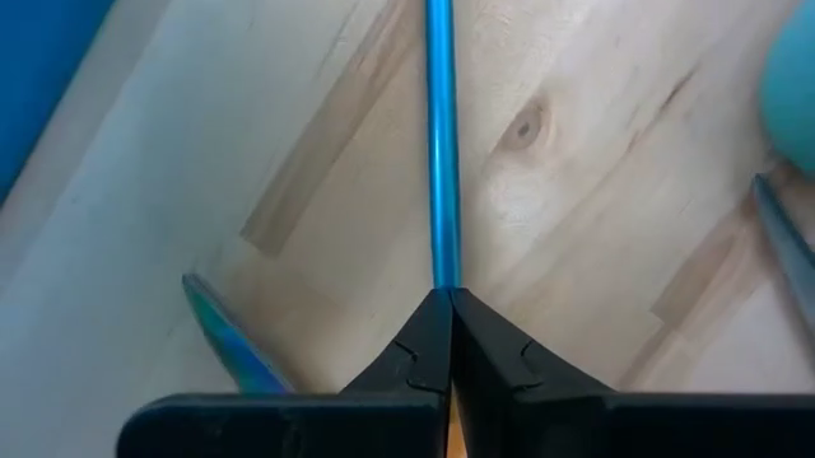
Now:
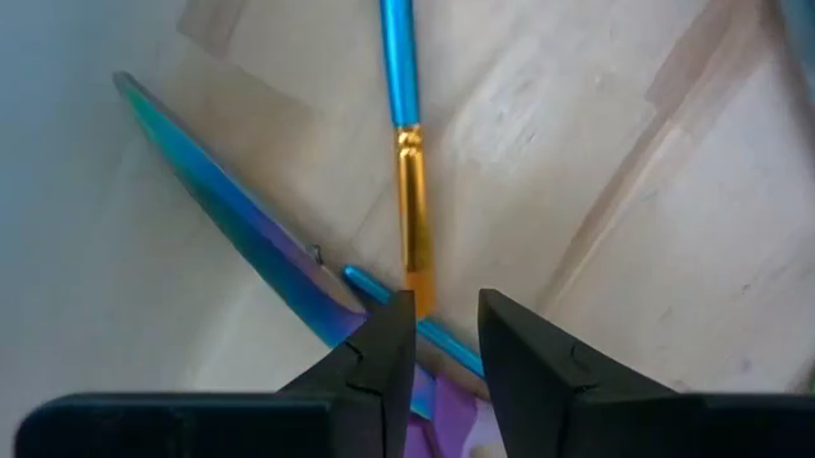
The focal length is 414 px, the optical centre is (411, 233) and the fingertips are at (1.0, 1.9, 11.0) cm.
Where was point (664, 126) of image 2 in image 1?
[669, 335]
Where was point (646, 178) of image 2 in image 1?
[655, 378]
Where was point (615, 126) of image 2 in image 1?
[623, 334]
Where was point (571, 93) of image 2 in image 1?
[582, 303]
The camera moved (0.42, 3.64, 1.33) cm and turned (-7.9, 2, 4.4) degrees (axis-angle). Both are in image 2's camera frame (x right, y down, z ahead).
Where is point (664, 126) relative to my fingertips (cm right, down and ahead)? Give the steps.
Same point in image 1: (669, 335)
Lens distortion: small
Without the rotation = (669, 335) rotated by (7.9, -2, -4.4) degrees = (649, 256)
Disparity in y = 256 - 126 = 130 px
Pixels from centre = 256 - 233 = 23 px
Depth = (focal length * move down - pixels from centre * move ahead) / disparity = (414 * 3.64 - 23 * 1.33) / 130 = (1506.96 - 30.59) / 130 = 1476.37 / 130 = 11.4 cm
Right of the camera = (x - centre x) * depth / focal length = (664 - 411) * 11.4 / 414 = 7.0 cm
Down from the camera = (y - centre y) * depth / focal length = (126 - 233) * 11.4 / 414 = -2.9 cm
Offset = (right, down, depth) - fingertips = (7.0, -2.9, 11.4) - (1.0, 1.9, 11.0) = (6.0, -4.8, 0.4) cm
Would the fingertips close on that exact spot? no
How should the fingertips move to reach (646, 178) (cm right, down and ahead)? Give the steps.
Same point in image 1: (655, 378)
Lens distortion: small
Without the rotation = (655, 378) rotated by (7.9, -2, -4.4) degrees = (636, 297)
Disparity in y = 297 - 178 = 119 px
Pixels from centre = 297 - 233 = 64 px
Depth = (focal length * move down - pixels from centre * move ahead) / disparity = (414 * 3.64 - 64 * 1.33) / 119 = (1506.96 - 85.12) / 119 = 1421.84 / 119 = 11.9 cm
Right of the camera = (x - centre x) * depth / focal length = (646 - 411) * 11.9 / 414 = 6.8 cm
Down from the camera = (y - centre y) * depth / focal length = (178 - 233) * 11.9 / 414 = -1.6 cm
Offset = (right, down, depth) - fingertips = (6.8, -1.6, 11.9) - (1.0, 1.9, 11.0) = (5.8, -3.5, 0.9) cm
Would the fingertips close on that exact spot? no
